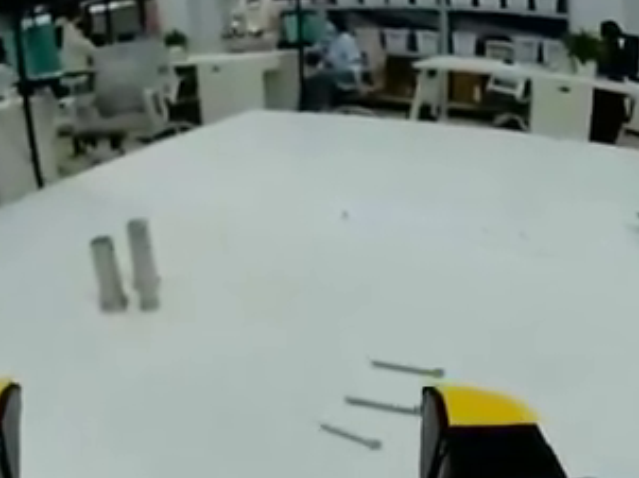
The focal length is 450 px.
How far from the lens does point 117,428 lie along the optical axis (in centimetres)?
24.1

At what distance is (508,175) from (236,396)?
58.5 centimetres

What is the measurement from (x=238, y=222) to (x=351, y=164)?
0.896ft

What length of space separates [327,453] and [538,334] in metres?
0.199

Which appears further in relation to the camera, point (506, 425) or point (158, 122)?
point (158, 122)

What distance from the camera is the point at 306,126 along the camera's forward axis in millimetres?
1016

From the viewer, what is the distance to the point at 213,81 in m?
3.465

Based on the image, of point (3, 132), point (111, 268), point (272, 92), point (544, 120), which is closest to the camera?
point (111, 268)

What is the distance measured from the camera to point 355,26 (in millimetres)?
5045

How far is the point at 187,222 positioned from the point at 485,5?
16.261 feet

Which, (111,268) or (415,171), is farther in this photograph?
(415,171)

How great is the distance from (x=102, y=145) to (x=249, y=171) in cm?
258.8

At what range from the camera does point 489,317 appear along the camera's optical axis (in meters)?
0.359

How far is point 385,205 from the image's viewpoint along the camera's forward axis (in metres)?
0.576

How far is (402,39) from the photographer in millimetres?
4890

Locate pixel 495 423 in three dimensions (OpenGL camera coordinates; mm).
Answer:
(58, -58, -126)

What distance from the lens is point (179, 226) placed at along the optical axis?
0.517 meters

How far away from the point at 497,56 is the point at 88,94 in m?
4.104

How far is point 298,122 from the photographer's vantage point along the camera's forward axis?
1057 millimetres

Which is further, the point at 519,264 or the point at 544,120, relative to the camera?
the point at 544,120

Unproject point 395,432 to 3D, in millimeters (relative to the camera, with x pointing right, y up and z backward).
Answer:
(51, -117, -255)

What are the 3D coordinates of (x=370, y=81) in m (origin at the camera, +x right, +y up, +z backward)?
(0.597, 1.644, -4.609)

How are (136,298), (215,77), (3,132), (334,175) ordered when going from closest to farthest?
(136,298) < (334,175) < (3,132) < (215,77)
